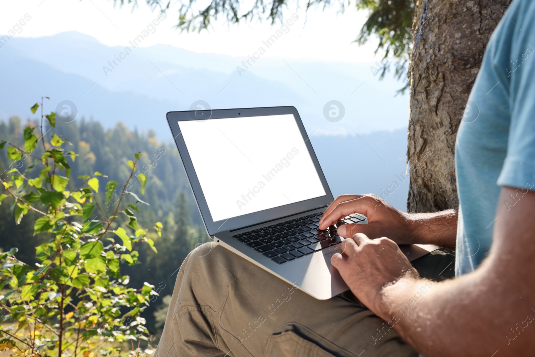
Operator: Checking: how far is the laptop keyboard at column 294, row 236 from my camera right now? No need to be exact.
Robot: 57 cm.
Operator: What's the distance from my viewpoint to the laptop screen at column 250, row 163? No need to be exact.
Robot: The depth is 65 cm.
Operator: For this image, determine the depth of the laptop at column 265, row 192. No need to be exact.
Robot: About 65 cm.
